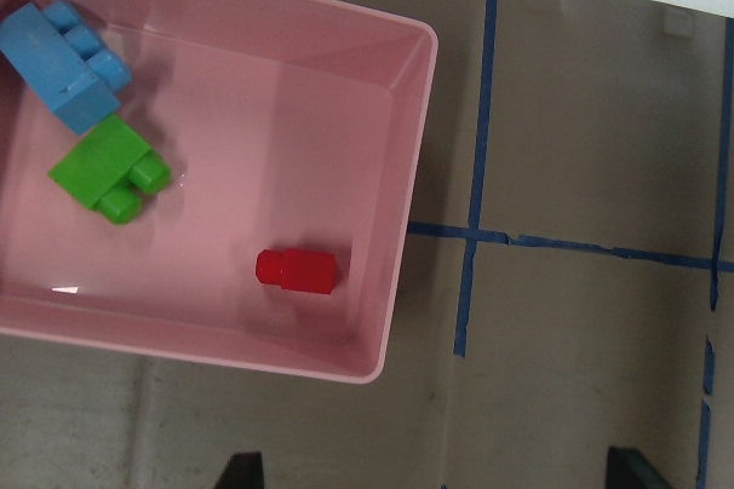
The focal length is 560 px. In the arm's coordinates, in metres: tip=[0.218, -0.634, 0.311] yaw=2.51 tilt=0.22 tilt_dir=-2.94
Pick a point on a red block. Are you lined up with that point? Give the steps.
Red block: at (308, 271)
Going straight down, the gripper lands at: (363, 364)
Gap right in the image ≈ -0.035 m
Gap up in the image ≈ 0.065 m
Image right, in the arm's axes = (cos(yaw), sin(yaw)) = (cos(2.51), sin(2.51)) = (-0.807, 0.590)
Image up, in the arm's axes = (-sin(yaw), cos(yaw)) = (-0.590, -0.807)
Move = gap right × image right + gap up × image up = -0.035 × (-0.807, 0.590) + 0.065 × (-0.590, -0.807) = (-0.010, -0.073) m
Target = tip + move = (0.218, -0.634) + (-0.010, -0.073) = (0.208, -0.707) m
Distance to move = √((-0.010)² + (-0.073)²) = 0.074 m
Lined up (within 0.02 m)? 0.074 ≥ 0.02, so no
